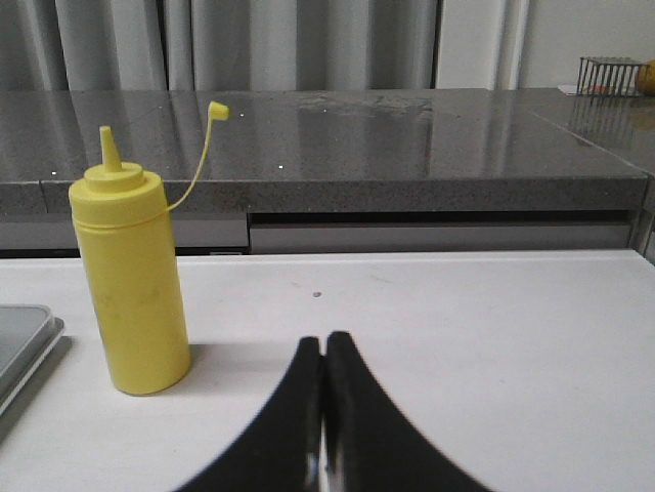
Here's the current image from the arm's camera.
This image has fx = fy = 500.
**Question:** how far ahead along the gripper direction is the bottle at [119, 205]
**Answer:** 21.5 centimetres.

**Question:** left or right to line up w/ the bottle at [119, 205]?
**Answer:** Left.

